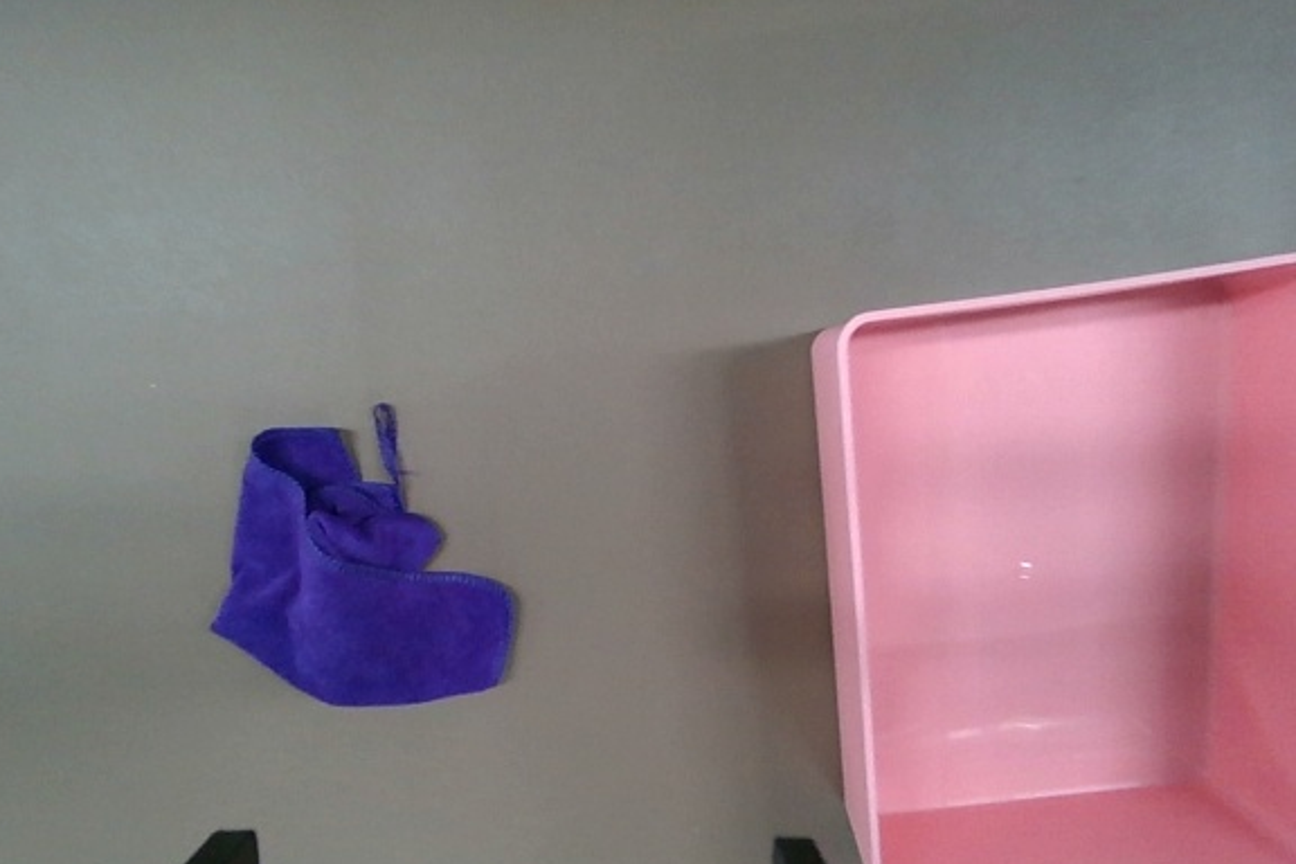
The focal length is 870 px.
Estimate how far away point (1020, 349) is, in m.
0.468
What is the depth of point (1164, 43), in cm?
43.0
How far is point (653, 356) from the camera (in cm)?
47.9
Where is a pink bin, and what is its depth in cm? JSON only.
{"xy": [849, 669], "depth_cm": 46.7}
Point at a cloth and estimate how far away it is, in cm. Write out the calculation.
Position in the image: (365, 592)
Endpoints: (321, 429), (384, 705)
Apparent span = √((384 − 321)² + (705 − 429)²) = 283 px
True span ≈ 16.9 cm
Depth = focal length × true span / apparent span = 870 × 16.9 / 283 = 52.0 cm
